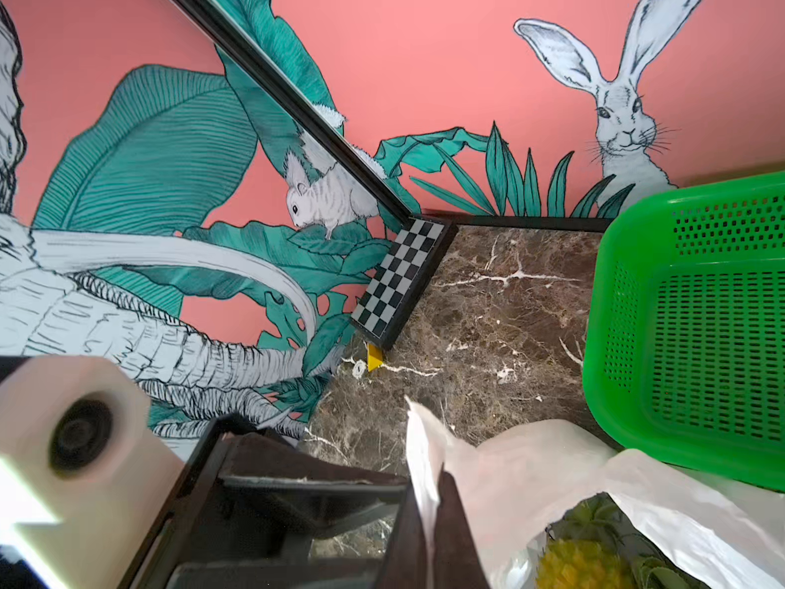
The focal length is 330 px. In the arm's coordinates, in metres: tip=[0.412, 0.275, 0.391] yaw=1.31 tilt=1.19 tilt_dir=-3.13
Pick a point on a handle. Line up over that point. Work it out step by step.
Handle: pixel (419, 456)
Going straight down, the gripper lands at: (629, 546)
Error right in the image: about 0.001 m
Error up in the image: about 0.007 m
Image right, in the arm's axes = (cos(yaw), sin(yaw)) = (cos(1.31), sin(1.31)) = (0.258, 0.966)
Image up, in the arm's axes = (-sin(yaw), cos(yaw)) = (-0.966, 0.258)
Move = error right * image right + error up * image up = 0.001 * (0.258, 0.966) + 0.007 * (-0.966, 0.258) = (-0.007, 0.003) m
New position = tip + move = (0.412, 0.275) + (-0.007, 0.003) = (0.405, 0.278) m
Length of the move = sqrt((-0.007)^2 + 0.003^2) = 0.008 m
Lined up before the move (within 0.02 m)? 0.008 < 0.02, so yes
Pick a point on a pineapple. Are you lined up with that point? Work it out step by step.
Pineapple: pixel (584, 562)
Going straight down, the gripper lands at: (629, 546)
Error right in the image: about -0.034 m
Error up in the image: about -0.012 m
Image right, in the arm's axes = (cos(yaw), sin(yaw)) = (cos(1.31), sin(1.31)) = (0.258, 0.966)
Image up, in the arm's axes = (-sin(yaw), cos(yaw)) = (-0.966, 0.258)
Move = error right * image right + error up * image up = -0.034 * (0.258, 0.966) + (-0.012) * (-0.966, 0.258) = (0.003, -0.036) m
New position = tip + move = (0.412, 0.275) + (0.003, -0.036) = (0.415, 0.239) m
Length of the move = sqrt(0.003^2 + (-0.036)^2) = 0.036 m
Lined up (within 0.02 m)? 0.036 >= 0.02, so no
